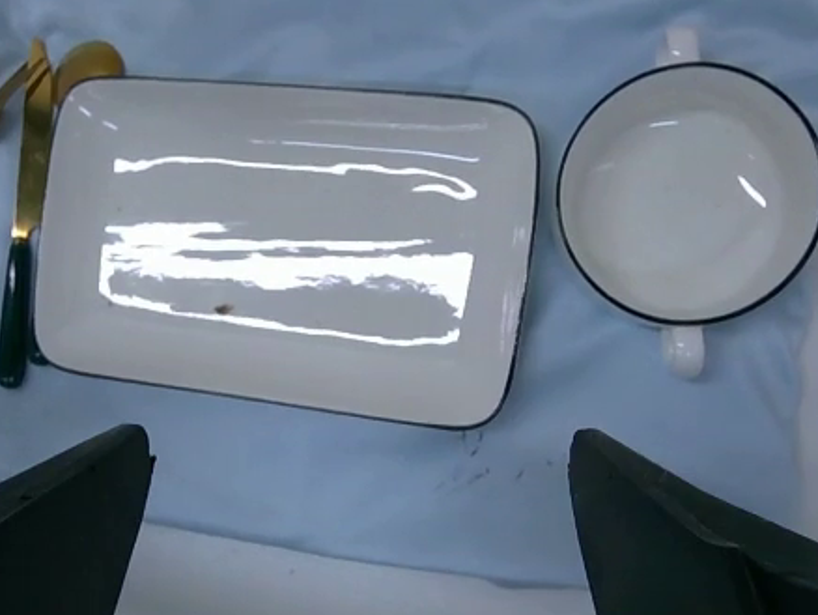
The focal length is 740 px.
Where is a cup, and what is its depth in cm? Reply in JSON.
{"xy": [693, 174], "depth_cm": 32.6}
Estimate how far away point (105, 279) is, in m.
0.39
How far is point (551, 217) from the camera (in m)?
0.34
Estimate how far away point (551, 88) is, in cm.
35.1
